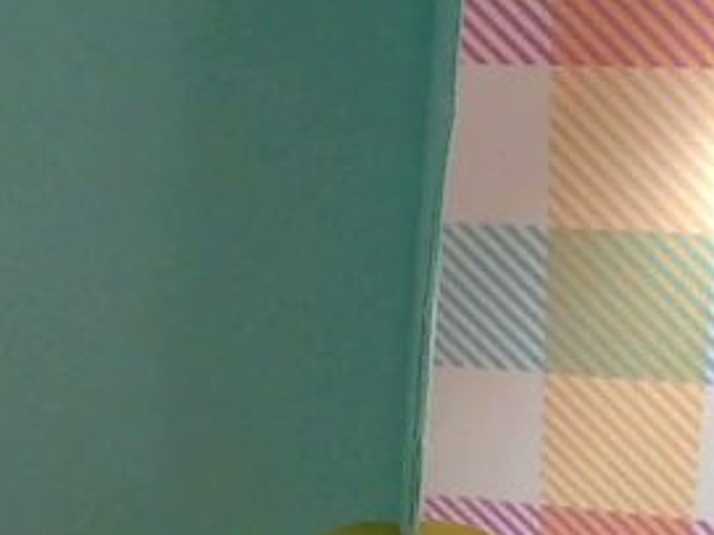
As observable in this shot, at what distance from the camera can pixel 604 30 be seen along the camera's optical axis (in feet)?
1.671

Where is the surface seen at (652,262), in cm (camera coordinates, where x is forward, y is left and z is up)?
(55.0, -15.8, 0.3)

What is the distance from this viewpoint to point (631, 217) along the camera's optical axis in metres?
0.543

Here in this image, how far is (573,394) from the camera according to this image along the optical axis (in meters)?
0.590

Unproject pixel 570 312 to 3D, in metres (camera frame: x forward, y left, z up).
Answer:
(0.572, -0.118, -0.024)

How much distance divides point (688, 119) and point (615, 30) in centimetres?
5.9

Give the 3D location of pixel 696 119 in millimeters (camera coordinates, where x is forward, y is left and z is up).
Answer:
(515, -172, 75)

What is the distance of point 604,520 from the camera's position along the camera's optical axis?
0.618 m

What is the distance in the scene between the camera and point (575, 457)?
60.6 cm

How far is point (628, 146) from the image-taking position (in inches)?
20.84

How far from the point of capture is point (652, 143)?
1.725 ft

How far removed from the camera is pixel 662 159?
0.527 m

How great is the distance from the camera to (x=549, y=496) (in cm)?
62.0
